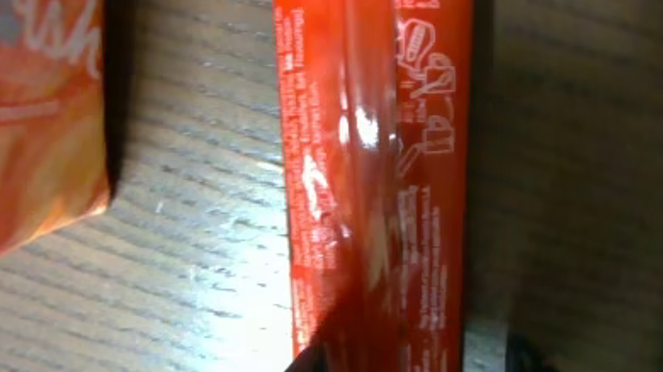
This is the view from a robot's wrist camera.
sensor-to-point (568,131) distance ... 3.3 in.
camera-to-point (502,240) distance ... 3.5 in.
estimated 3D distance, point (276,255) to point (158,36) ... 1.7 in.
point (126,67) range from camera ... 3.9 in.
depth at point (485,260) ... 3.6 in.
